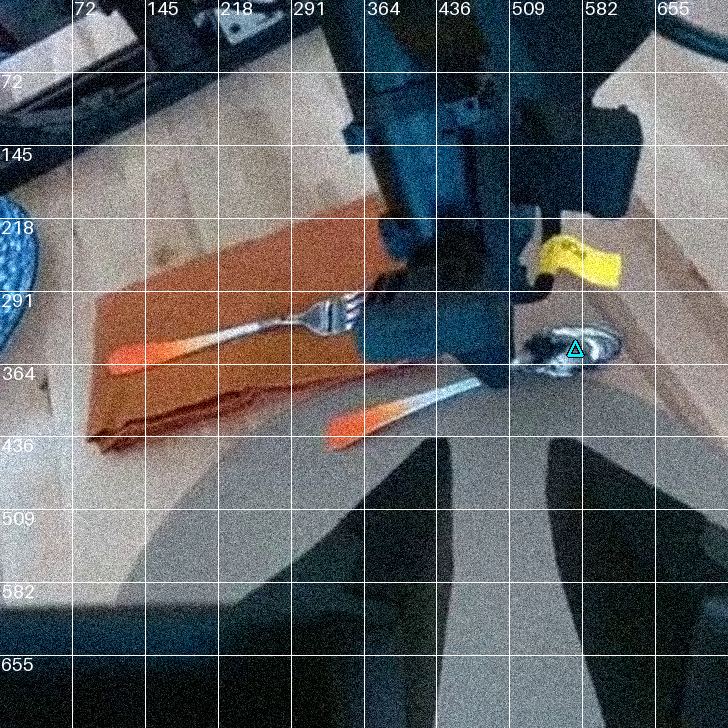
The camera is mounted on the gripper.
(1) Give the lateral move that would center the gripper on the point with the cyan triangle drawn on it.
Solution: Right 6.1 cm
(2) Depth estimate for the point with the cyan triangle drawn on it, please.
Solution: Roughly 35.7 cm
